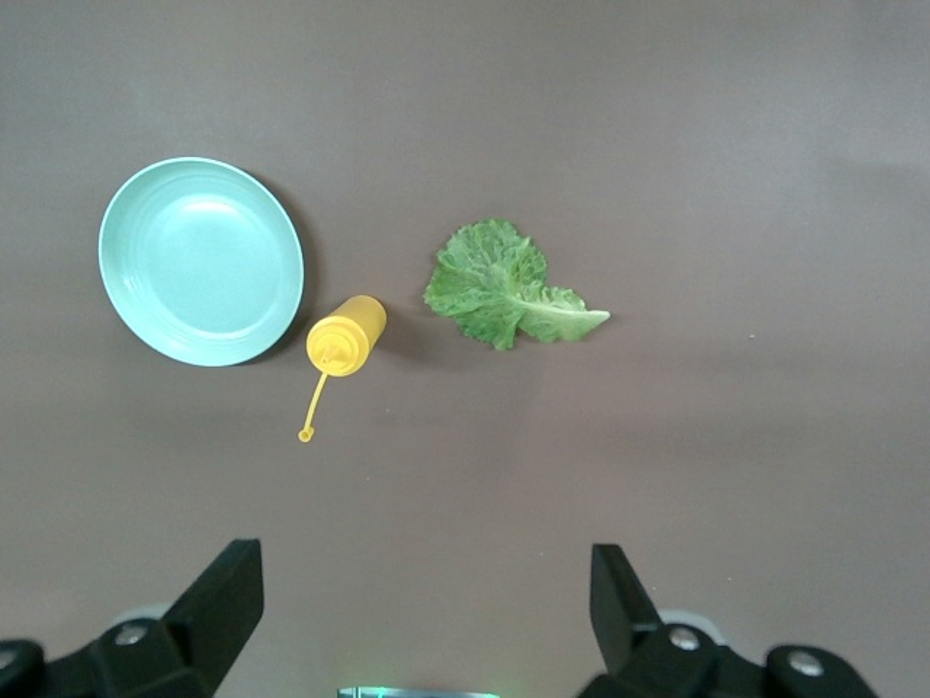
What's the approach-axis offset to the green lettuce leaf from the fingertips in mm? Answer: about 390 mm
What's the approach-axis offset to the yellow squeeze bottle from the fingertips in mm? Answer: about 264 mm
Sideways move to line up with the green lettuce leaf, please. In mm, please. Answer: 34 mm to the right
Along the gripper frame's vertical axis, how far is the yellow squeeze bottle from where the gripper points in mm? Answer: 37 mm up
